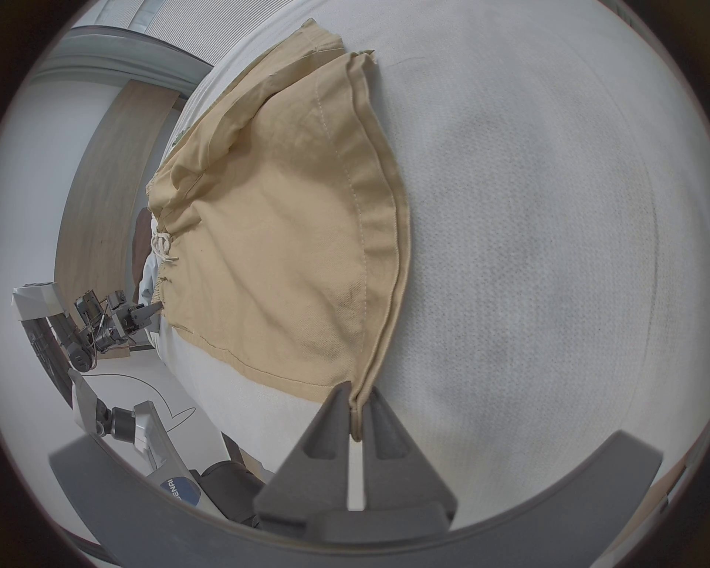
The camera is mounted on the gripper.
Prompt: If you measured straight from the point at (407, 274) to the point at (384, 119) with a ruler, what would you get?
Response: Roughly 3.5 in.

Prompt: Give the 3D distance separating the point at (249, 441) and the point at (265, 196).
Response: Best guess: 10.0 in.

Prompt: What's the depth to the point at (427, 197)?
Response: Around 3.1 in.

